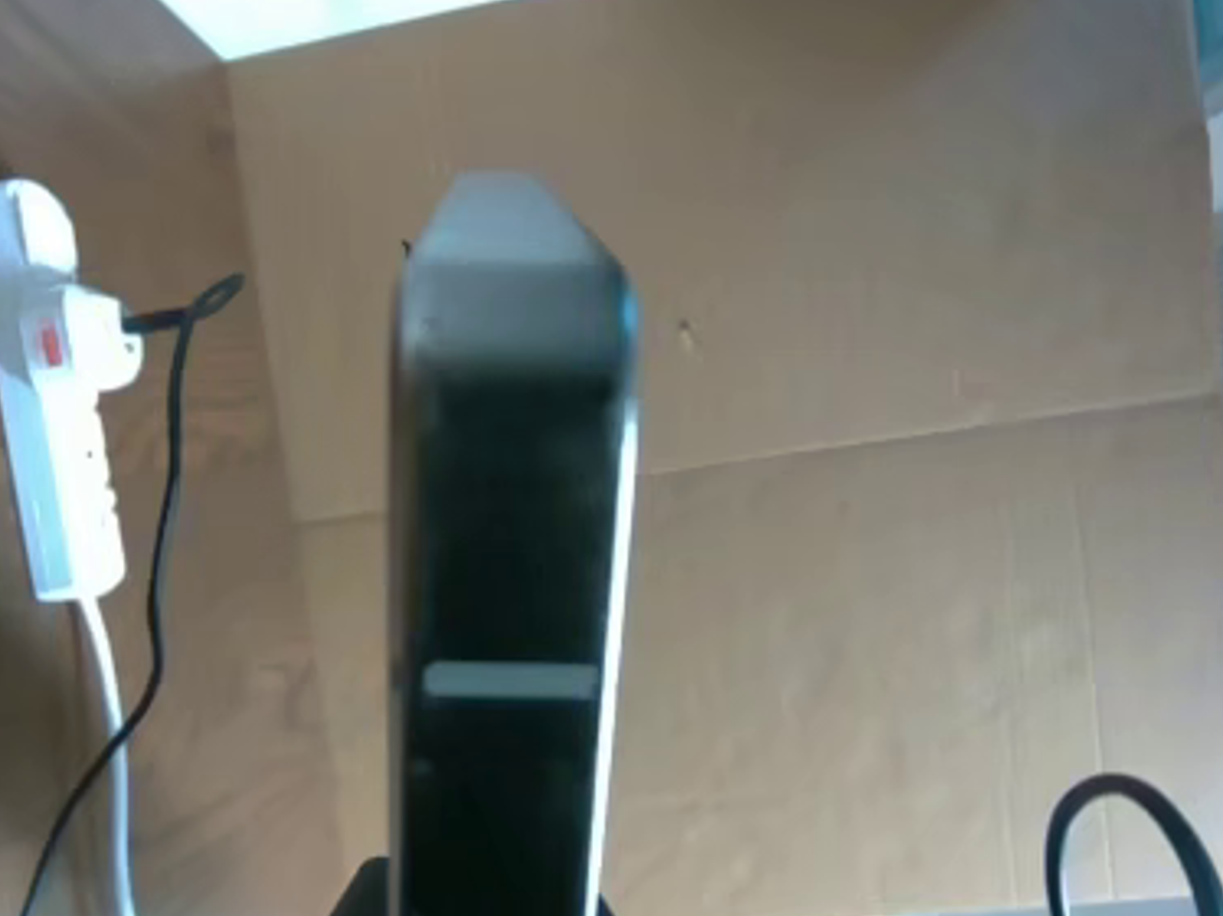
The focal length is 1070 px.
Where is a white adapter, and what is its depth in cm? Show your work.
Pixel: (63, 354)
Edge pixels: (35, 185), (107, 591)
Apparent size = sqrt((107 - 35)^2 + (591 - 185)^2) = 412 px
Actual size ≈ 20.6 cm
Distance = focal length * actual size / apparent size = 1070 * 20.6 / 412 = 53.5 cm
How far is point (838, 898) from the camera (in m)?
0.926
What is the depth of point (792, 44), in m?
0.873
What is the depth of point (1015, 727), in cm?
89.3
